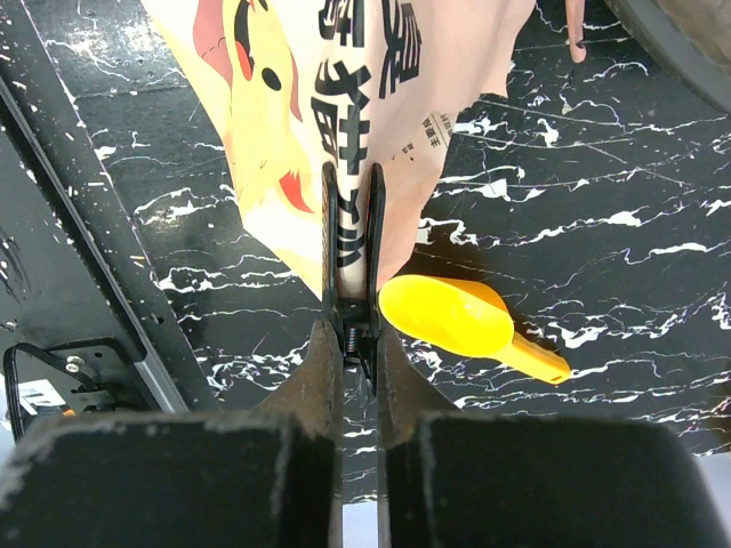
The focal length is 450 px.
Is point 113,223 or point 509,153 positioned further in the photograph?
point 113,223

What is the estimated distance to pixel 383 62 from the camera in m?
0.106

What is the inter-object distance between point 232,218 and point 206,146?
52 mm

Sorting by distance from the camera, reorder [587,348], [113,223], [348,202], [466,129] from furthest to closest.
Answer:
[587,348], [113,223], [466,129], [348,202]

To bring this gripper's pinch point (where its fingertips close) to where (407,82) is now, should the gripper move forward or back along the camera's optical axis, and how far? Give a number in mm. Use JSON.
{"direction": "back", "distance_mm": 31}

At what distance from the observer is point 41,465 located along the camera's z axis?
1.25 inches

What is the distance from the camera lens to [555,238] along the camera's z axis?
1.126 feet

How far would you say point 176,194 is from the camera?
0.296 m

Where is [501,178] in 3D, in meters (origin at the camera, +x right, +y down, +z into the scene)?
(0.091, -0.069, 0.308)

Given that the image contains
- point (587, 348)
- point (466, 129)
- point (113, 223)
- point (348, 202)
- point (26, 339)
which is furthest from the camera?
point (587, 348)

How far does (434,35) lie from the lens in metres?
0.121

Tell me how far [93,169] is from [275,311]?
16.3cm

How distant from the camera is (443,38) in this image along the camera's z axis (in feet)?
0.409

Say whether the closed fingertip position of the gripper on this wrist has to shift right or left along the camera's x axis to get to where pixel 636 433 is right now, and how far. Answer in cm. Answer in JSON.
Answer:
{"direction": "right", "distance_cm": 2.2}

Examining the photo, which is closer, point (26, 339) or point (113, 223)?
point (113, 223)

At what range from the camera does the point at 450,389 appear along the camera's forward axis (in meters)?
0.446

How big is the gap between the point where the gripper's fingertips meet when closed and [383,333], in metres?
0.017

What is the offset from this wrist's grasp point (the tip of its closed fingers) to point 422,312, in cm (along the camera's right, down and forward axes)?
(4.0, 0.5, 18.5)

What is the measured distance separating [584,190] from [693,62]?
0.419 feet

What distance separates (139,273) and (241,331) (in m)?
0.092

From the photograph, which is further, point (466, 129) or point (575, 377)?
point (575, 377)

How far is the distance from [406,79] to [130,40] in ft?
0.659

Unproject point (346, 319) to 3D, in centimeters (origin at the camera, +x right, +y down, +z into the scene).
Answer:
(-0.7, 1.2, 13.5)

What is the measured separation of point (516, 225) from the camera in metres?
0.333

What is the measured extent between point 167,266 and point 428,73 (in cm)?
26.9

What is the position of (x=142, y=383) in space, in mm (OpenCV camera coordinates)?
(-204, 93, 398)

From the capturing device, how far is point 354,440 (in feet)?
1.590
